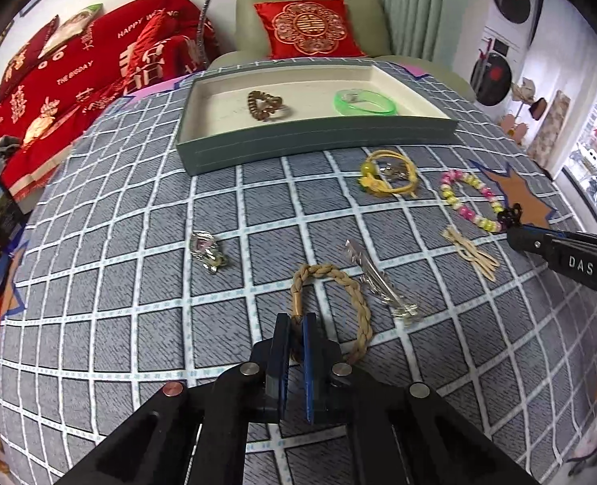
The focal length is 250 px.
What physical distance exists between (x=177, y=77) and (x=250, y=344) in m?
0.920

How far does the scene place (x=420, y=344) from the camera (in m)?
0.118

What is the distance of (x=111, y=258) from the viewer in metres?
0.150

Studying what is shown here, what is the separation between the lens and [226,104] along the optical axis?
11.04 inches

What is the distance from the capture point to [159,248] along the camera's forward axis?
15.4 cm

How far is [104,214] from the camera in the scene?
0.176 m

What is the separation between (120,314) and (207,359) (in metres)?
0.071

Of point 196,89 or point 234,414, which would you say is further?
point 196,89

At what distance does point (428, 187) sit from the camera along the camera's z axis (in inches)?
7.49

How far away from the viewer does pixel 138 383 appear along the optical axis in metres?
0.102

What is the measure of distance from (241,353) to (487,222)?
0.208 metres

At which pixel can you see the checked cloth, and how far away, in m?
(134,263), 0.147 m

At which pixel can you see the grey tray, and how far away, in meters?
(315,137), 0.199 meters

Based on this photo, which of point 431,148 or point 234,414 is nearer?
point 234,414

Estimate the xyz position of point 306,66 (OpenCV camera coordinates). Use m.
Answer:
(0.012, -0.272, 0.312)

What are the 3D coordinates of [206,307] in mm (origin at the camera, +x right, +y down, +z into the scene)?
(-53, 37, 131)

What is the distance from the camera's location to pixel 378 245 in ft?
0.511

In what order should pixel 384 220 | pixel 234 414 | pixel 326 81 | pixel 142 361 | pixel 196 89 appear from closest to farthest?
pixel 234 414 < pixel 142 361 < pixel 384 220 < pixel 196 89 < pixel 326 81

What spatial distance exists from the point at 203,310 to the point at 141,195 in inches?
5.16
